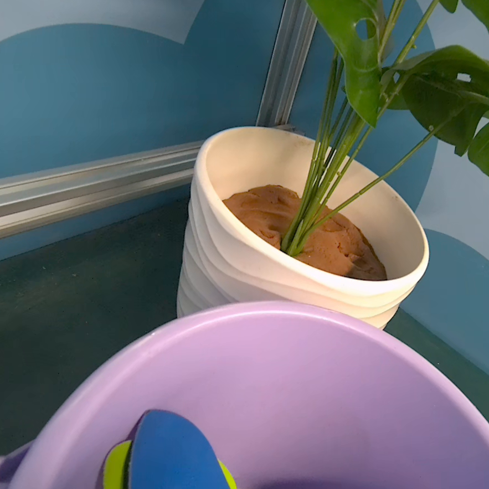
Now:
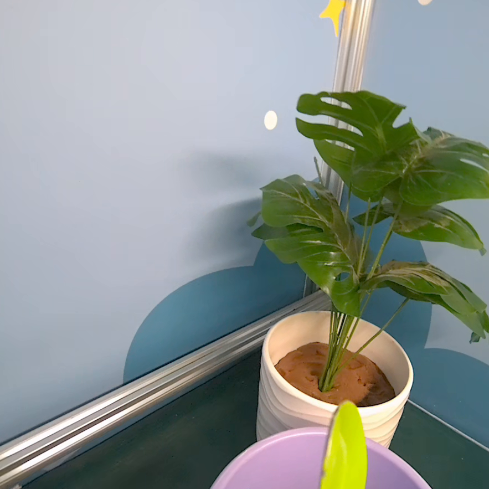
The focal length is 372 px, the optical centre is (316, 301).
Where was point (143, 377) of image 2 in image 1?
out of view
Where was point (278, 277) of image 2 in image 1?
[224, 86]
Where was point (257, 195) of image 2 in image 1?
out of view
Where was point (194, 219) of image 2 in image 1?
out of view
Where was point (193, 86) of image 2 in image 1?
out of view
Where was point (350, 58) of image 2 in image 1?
out of view
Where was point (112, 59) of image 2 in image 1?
out of view
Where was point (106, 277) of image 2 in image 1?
out of view
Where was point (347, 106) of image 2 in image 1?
out of view
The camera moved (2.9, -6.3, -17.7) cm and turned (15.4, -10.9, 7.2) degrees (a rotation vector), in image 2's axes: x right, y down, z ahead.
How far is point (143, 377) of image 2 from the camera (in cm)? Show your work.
Match in image 1: out of view, so can't triangulate
Depth by eye ~ 51.3 cm
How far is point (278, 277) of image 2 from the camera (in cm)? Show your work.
Match in image 1: (224, 86)
Lens distortion: small, but non-square pixels can throw off triangulation
Depth by eye ~ 68.8 cm
